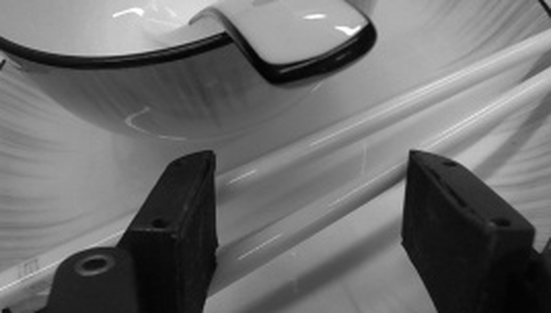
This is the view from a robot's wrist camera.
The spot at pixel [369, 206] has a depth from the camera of 0.132 m.
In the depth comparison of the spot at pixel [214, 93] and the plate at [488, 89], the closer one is the spot at pixel [214, 93].
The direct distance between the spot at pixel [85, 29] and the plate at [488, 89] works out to 0.130 m.
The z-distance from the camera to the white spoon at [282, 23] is 0.065 m.
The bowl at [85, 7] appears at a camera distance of 0.142 m.
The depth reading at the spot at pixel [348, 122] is 0.147 m.
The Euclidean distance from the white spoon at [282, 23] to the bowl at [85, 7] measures 0.103 m.
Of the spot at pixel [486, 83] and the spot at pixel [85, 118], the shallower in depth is the spot at pixel [85, 118].
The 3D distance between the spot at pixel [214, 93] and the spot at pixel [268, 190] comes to 0.052 m.
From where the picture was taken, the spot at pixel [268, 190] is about 0.141 m away.
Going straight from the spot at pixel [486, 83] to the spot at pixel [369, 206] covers 0.057 m.
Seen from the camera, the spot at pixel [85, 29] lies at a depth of 0.140 m.
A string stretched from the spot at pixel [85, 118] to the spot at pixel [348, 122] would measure 0.080 m.
